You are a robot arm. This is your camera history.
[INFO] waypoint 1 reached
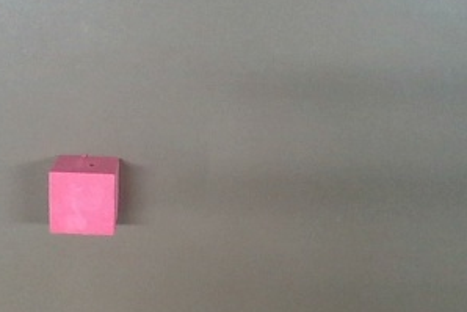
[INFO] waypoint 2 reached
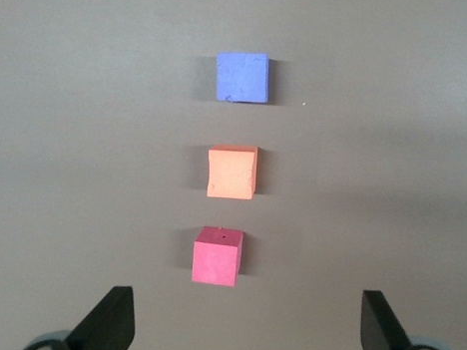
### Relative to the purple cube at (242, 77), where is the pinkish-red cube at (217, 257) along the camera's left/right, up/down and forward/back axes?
left by 3.9 centimeters; down by 23.3 centimeters; forward by 4.8 centimeters

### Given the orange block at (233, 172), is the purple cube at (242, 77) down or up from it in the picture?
up

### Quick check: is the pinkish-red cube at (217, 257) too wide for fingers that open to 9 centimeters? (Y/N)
N

